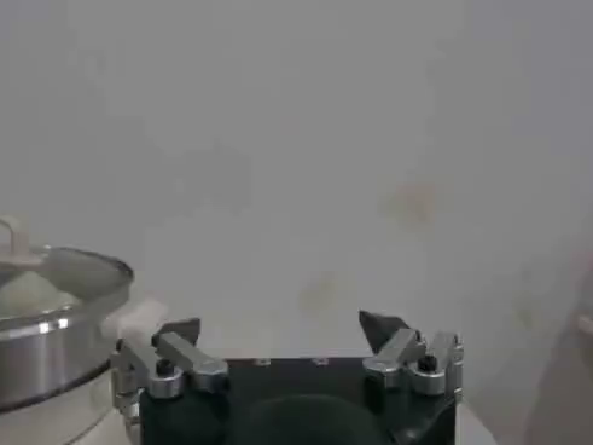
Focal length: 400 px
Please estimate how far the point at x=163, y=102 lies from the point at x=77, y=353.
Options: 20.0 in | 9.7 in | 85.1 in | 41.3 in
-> 20.0 in
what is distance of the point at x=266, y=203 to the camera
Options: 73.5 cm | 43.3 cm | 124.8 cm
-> 73.5 cm
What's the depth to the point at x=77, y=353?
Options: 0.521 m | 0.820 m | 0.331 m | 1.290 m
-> 0.331 m
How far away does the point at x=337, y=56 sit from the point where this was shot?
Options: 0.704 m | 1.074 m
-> 0.704 m
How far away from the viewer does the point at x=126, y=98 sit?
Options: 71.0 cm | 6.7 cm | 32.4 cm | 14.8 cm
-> 71.0 cm
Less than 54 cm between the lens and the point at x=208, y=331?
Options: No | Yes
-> No
